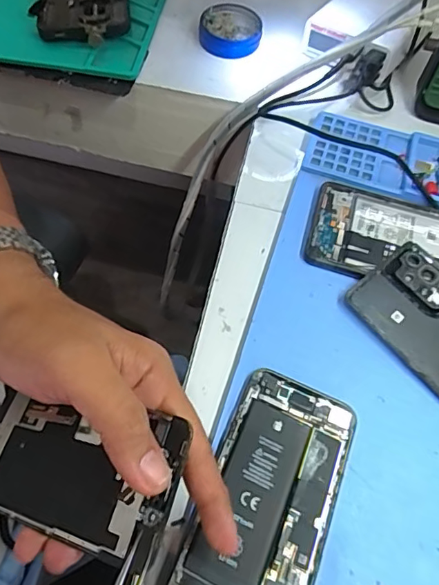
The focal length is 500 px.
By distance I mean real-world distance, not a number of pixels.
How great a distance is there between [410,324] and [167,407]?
17.7 centimetres

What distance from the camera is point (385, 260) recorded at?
1.159 feet

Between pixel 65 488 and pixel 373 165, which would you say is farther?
pixel 373 165

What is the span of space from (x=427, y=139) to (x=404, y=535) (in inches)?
11.64

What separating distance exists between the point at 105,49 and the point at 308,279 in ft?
0.970

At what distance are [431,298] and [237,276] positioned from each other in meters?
0.130

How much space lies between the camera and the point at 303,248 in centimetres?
36.0

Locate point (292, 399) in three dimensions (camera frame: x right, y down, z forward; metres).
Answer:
(0.043, 0.063, 0.314)

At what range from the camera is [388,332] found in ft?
1.102

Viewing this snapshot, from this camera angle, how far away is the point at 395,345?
334mm

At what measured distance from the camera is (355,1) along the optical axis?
46.2 cm

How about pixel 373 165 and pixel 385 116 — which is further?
pixel 385 116

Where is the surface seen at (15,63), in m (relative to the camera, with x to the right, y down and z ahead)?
(-0.192, -0.216, 0.442)

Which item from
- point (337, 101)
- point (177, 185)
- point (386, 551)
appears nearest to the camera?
point (386, 551)

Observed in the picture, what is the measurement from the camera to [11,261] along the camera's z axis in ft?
0.880

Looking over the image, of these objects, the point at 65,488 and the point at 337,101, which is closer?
the point at 65,488

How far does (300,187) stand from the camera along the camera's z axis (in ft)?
1.273

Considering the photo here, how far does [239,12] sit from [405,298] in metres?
0.330

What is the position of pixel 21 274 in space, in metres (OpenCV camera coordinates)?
(-0.106, -0.010, 0.262)

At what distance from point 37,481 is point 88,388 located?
0.278ft

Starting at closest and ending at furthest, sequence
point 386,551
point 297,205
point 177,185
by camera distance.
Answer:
1. point 386,551
2. point 297,205
3. point 177,185

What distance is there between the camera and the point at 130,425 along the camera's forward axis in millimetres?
210

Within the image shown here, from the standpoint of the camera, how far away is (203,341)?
0.337 m
